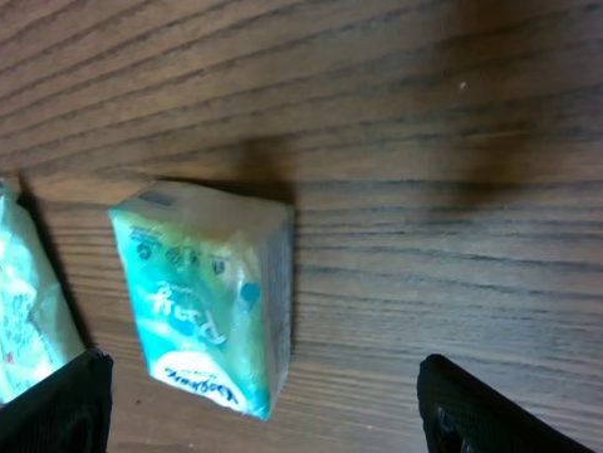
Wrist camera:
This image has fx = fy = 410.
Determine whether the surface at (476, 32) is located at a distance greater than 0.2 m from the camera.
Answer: No.
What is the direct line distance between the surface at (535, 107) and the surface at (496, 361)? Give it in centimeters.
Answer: 8.0
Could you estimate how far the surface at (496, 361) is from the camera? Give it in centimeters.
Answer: 13.3
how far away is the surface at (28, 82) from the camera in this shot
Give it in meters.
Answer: 0.133
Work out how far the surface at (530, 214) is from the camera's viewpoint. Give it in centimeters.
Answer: 10.8
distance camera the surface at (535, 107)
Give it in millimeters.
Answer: 96
